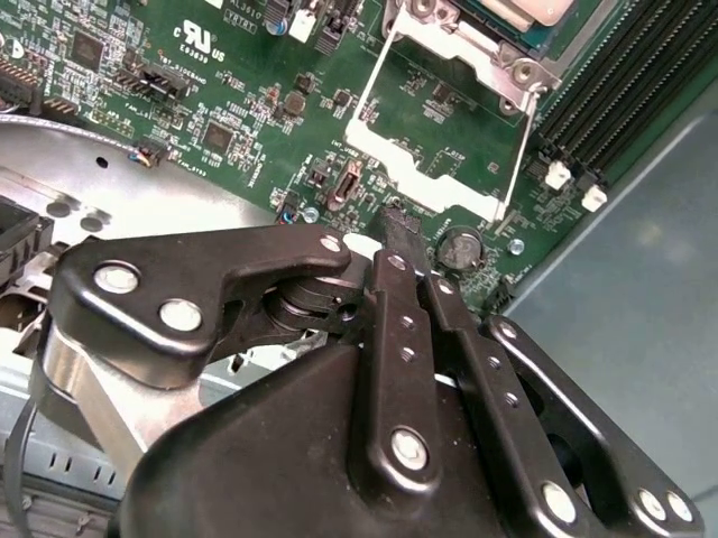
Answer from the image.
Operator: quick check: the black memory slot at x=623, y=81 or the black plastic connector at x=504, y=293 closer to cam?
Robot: The black memory slot.
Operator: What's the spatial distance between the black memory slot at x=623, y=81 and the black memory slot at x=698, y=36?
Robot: Approximately 1.1 inches.
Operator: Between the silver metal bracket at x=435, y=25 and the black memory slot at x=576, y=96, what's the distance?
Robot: Approximately 2.5 inches.
